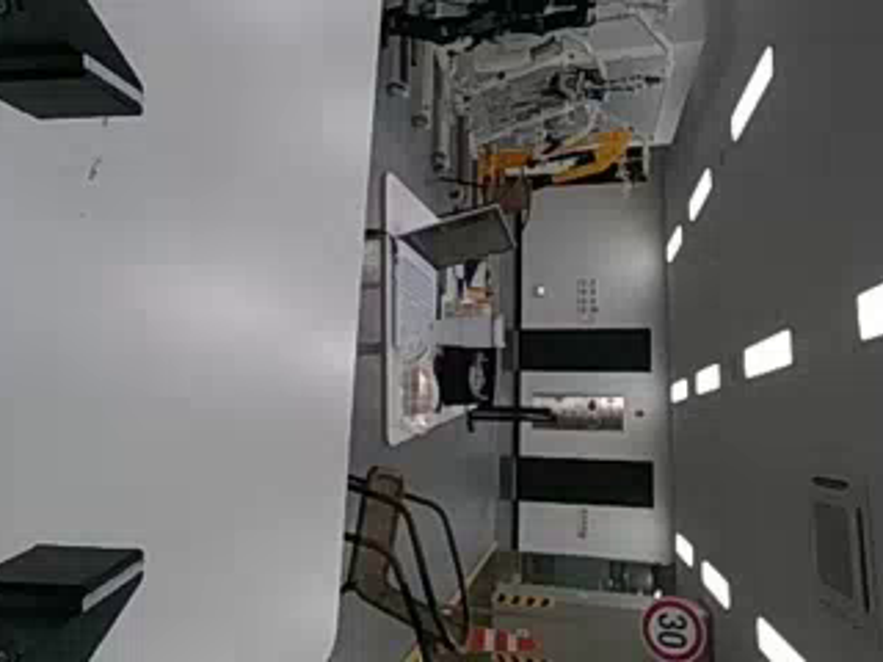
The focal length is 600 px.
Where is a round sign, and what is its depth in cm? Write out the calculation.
Location: (671, 619)
Opposite edges: (644, 630), (705, 630)
Size in the image = 705 - 644 = 61 px
Real size ≈ 43.3 cm
Depth = focal length · real size / size in the image = 600 · 43.3 / 61 = 425.9 cm
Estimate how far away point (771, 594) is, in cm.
507.1
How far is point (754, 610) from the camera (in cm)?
546.6
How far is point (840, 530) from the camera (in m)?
3.683
